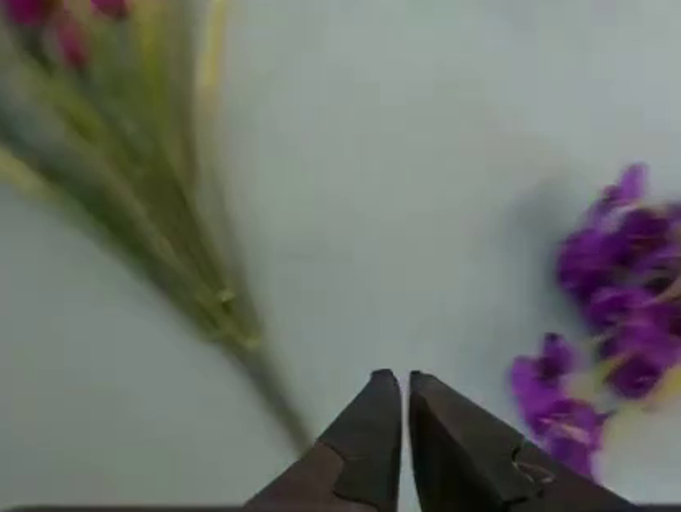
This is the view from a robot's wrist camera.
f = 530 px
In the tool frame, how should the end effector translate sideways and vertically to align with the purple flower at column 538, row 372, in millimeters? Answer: 72 mm right; 58 mm down
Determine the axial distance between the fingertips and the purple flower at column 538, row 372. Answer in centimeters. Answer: About 12.1 cm
